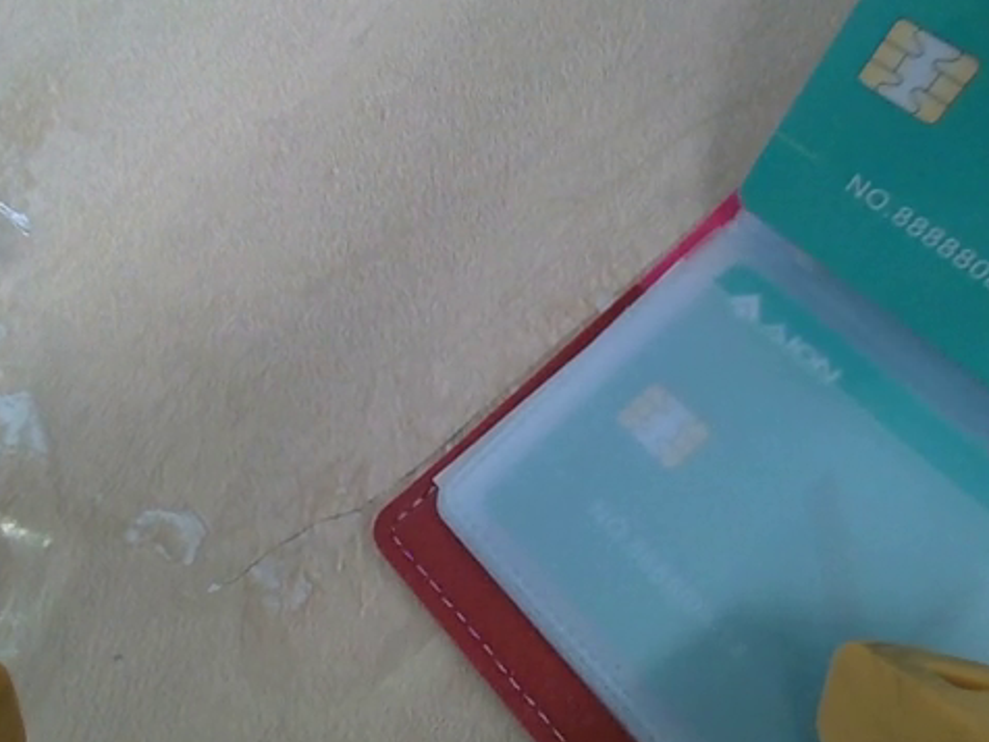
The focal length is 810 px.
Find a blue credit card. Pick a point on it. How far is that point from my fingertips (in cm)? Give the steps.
Where the fingertips would meet: at (412, 685), depth ≈ 9.4 cm
Blue credit card: at (726, 499), depth ≈ 11.1 cm
Forward = object depth - fingertip depth = 11.1 - 9.4 = 1.7 cm
Right of the fingertips ≈ 4.3 cm
Down from the fingertips ≈ -1.9 cm
Total distance = √(forward² + right² + down²) = √(1.7² + 4.3² + (-1.9)²) = 5.0 cm
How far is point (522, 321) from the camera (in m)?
0.134
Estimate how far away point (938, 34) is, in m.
0.087
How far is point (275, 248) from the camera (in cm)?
15.0
